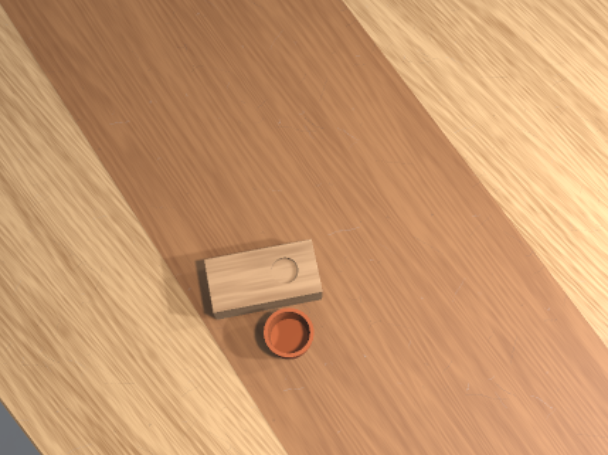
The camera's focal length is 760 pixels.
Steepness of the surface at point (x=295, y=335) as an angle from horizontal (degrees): 0
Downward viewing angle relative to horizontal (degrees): 72
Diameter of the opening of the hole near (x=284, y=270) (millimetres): 19
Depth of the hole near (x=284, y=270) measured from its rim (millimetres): 3
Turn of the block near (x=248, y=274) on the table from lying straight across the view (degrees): 11
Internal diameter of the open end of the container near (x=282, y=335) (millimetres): 29
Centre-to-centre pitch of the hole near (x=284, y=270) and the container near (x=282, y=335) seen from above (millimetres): 44
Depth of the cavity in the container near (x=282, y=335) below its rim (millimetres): 19
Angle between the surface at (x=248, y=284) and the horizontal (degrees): 0
